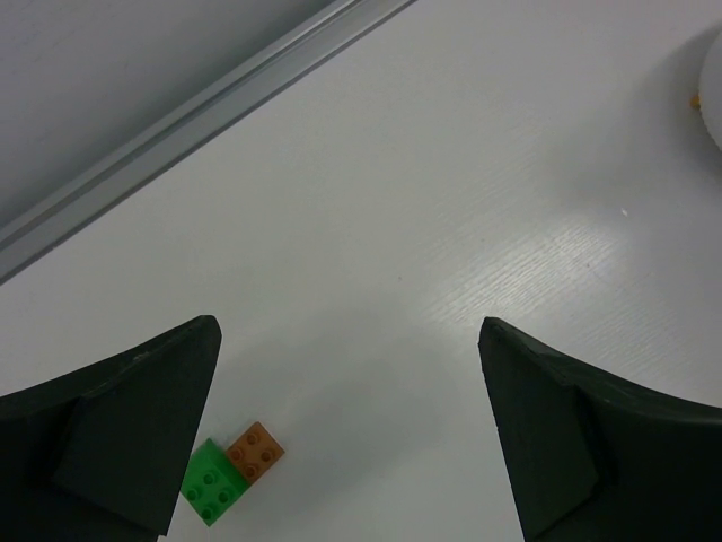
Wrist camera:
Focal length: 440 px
To grab the brown lego @ (x=255, y=448), should the operator jog the gripper to the left or right, as seen in the camera image?
Answer: Left.
Is a rightward sweep from the image centre the one that risks meeting the green lego @ (x=212, y=482)?
Answer: No.
